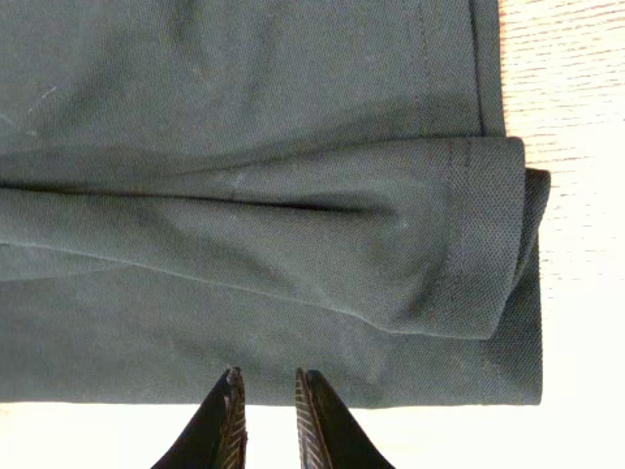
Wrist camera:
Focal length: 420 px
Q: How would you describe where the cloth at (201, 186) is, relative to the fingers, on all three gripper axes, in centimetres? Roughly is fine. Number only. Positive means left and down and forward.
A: [+3, -2, +9]
